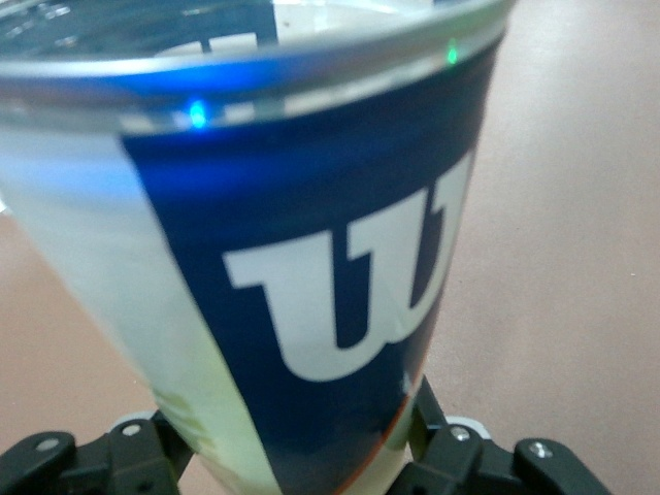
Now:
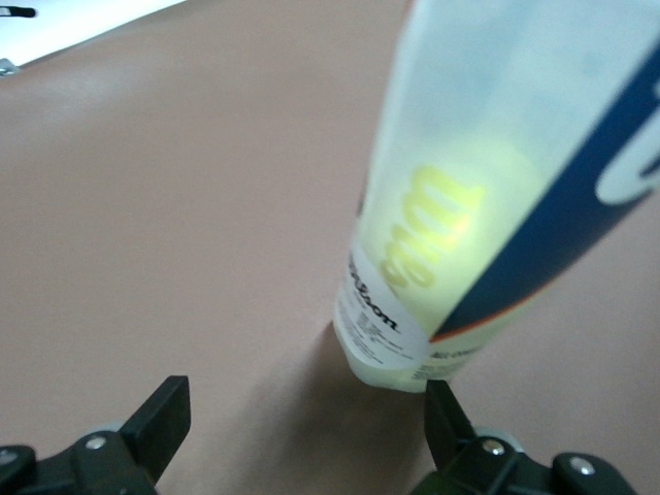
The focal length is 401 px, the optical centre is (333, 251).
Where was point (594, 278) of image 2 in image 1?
[535, 339]
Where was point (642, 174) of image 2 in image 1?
[335, 344]
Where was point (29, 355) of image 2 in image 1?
out of view
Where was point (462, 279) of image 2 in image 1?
[258, 471]
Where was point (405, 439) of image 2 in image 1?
out of view
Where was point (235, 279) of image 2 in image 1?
hidden
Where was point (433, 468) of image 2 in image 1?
on the gripper
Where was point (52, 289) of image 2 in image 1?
out of view
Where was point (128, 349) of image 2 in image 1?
out of view
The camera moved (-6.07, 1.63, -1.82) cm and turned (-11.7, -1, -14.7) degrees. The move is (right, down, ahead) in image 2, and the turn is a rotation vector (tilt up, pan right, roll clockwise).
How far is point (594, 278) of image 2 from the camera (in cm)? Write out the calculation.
In image 1: (535, 339)
Lens distortion: small
Corrected for the turn = (535, 339) rotated by (11.7, 1, 14.7) degrees = (518, 305)
Disparity in x = 518 - 594 = -76 px
Pixels from centre = 518 - 333 = 185 px
Depth = (focal length * move right - pixels from centre * move ahead) / disparity = (401 * (-6.07) - 185 * (-1.82)) / (-76) = (-2434.07 - (-336.7)) / (-76) = -2097.37 / (-76) = 27.6 cm
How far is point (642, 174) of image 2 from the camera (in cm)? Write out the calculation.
In image 1: (335, 344)
Lens distortion: small
Corrected for the turn = (335, 344) rotated by (11.7, 1, 14.7) degrees = (329, 260)
Disparity in x = 329 - 642 = -313 px
Pixels from centre = 329 - 333 = -4 px
Depth = (focal length * move right - pixels from centre * move ahead) / disparity = (401 * (-6.07) - (-4) * (-1.82)) / (-313) = (-2434.07 - 7.28) / (-313) = -2441.35 / (-313) = 7.8 cm
